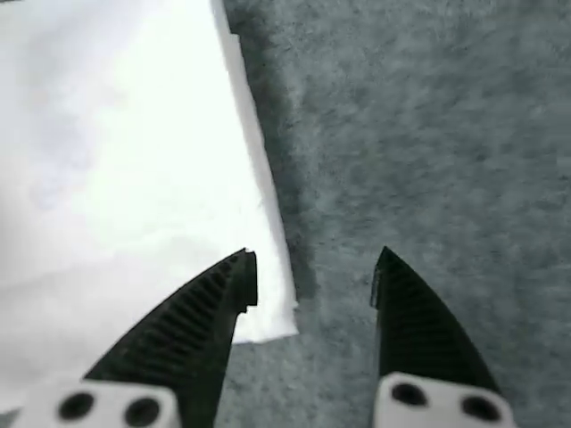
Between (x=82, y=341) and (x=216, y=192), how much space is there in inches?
3.54

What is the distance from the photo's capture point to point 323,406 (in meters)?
0.190

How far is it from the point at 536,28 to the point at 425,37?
4.9 cm

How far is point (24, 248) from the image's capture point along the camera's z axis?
0.571 feet

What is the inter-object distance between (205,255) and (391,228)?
0.083 m

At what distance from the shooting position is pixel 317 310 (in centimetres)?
18.4

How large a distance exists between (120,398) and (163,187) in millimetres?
109

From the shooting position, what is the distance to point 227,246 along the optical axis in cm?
17.7

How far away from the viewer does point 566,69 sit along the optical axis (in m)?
0.175

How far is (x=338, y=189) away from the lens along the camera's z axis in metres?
0.177

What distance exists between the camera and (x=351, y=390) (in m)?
0.189

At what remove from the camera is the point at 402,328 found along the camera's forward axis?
0.095 meters

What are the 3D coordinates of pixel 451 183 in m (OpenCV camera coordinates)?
(0.075, -0.011, 0.179)

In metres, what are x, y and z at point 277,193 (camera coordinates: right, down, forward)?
(-0.001, -0.007, 0.177)

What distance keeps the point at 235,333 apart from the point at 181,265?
4.0 centimetres

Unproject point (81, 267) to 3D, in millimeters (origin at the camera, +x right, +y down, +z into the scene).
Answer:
(-86, 25, 176)

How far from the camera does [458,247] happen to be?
0.182 meters

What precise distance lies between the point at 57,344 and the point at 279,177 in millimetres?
123
